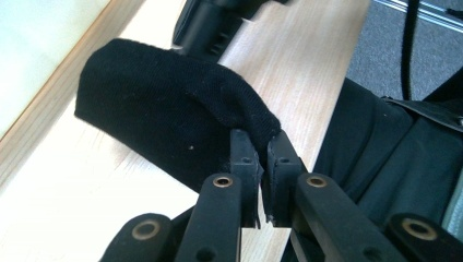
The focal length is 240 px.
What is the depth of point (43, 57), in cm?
16.0
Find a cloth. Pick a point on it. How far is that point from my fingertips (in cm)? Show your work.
Where the fingertips would meet: pixel (251, 146), depth ≈ 11.4 cm
Cloth: pixel (164, 115), depth ≈ 9.2 cm
Ahead = object depth − fingertip depth = 9.2 − 11.4 = -2.2 cm
Right of the fingertips ≈ -3.6 cm
Down from the fingertips ≈ -1.4 cm
Distance = √(ahead² + right² + down²) = √((-2.2)² + (-3.6)² + (-1.4)²) = 4.4 cm
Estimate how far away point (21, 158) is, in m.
0.160
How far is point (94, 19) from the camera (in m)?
0.187
